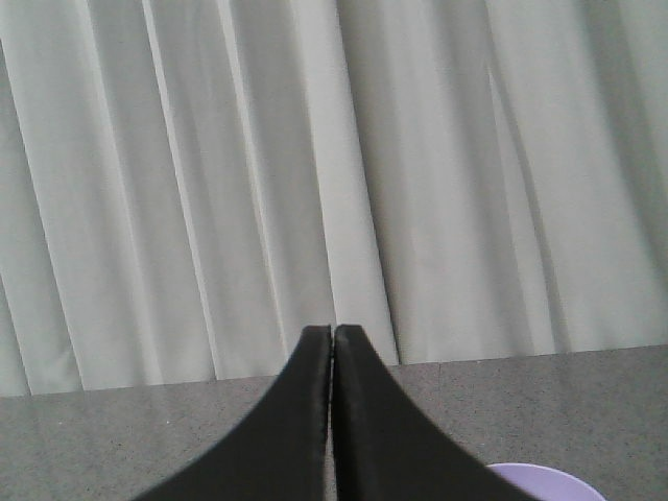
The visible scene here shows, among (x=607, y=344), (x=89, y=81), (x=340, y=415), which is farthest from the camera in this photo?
(x=89, y=81)

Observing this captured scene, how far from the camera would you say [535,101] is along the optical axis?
30.03 inches

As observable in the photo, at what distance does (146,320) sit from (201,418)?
0.838 feet

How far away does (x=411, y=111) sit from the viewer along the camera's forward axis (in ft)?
2.611

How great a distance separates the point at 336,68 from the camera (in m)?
0.766

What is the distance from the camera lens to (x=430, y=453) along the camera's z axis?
71 millimetres

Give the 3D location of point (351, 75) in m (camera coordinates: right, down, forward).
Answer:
(0.025, -0.237, 0.780)

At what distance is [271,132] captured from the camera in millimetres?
806

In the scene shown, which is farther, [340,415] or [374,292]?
[374,292]

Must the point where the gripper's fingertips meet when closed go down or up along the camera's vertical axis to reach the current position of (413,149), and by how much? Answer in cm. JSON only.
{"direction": "up", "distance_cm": 16.1}

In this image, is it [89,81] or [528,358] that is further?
[89,81]

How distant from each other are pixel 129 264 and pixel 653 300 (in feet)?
2.779

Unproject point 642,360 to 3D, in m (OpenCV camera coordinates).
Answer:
(0.418, 0.171, 0.717)

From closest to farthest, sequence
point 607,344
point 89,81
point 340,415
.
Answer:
point 340,415 → point 607,344 → point 89,81

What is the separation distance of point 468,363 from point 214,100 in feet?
1.862

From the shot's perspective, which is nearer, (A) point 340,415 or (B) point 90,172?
(A) point 340,415

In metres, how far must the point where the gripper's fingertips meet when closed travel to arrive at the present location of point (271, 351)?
0.811

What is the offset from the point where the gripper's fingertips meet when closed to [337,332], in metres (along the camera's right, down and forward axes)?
(0.001, -0.008, -0.005)

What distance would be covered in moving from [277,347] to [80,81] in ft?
1.822

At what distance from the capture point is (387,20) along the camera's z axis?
76.6 centimetres

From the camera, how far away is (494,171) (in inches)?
30.87

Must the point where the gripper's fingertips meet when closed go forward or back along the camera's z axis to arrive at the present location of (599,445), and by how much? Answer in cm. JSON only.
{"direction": "forward", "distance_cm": 42.8}

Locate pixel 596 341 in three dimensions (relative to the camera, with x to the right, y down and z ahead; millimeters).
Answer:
(390, 160, 785)

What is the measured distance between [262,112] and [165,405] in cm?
49.1

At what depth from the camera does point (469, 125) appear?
779mm

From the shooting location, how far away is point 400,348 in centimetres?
85.0

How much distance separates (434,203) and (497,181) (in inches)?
3.82
